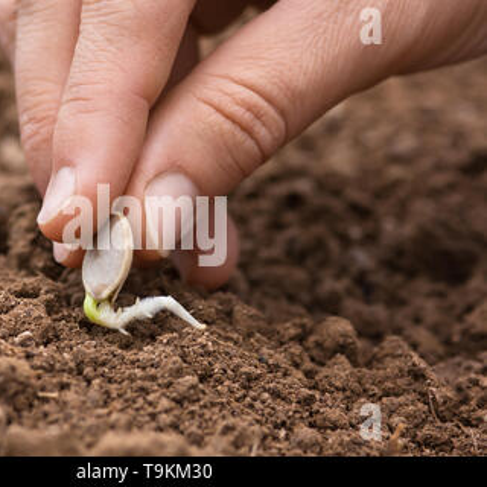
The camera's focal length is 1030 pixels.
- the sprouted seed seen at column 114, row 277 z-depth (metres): 0.194
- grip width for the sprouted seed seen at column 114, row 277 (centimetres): 1.1
